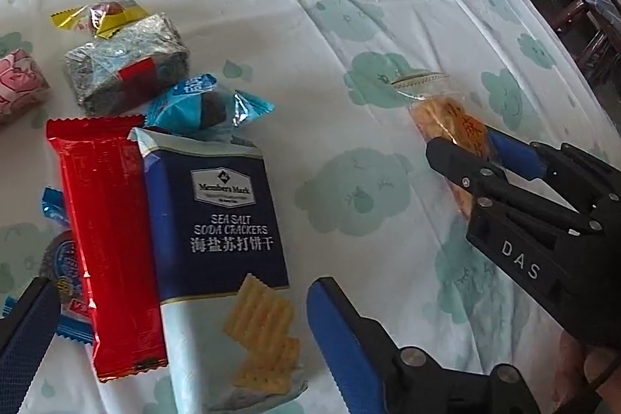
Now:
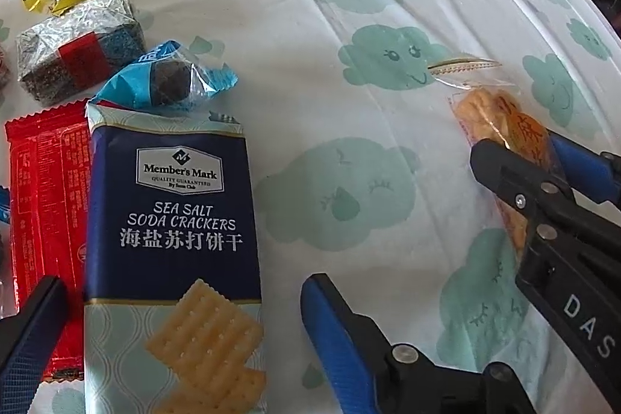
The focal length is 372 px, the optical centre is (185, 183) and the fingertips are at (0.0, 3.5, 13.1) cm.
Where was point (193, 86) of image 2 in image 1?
[236, 112]
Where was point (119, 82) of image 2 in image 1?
[173, 109]
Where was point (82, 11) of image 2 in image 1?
[131, 35]
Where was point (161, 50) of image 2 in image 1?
[205, 80]
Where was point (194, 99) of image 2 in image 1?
[235, 123]
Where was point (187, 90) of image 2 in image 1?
[223, 115]
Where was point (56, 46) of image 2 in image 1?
[115, 69]
